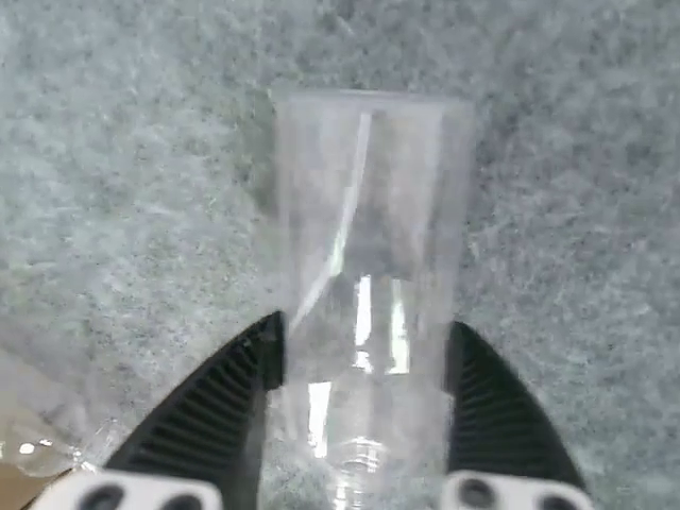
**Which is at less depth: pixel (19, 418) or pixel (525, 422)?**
Pixel (525, 422)

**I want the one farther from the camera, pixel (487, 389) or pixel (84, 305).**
Pixel (84, 305)

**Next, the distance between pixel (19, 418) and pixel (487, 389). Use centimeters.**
19.0 cm

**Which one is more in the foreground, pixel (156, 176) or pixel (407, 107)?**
Pixel (407, 107)

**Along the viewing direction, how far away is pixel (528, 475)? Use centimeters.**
8.2 cm

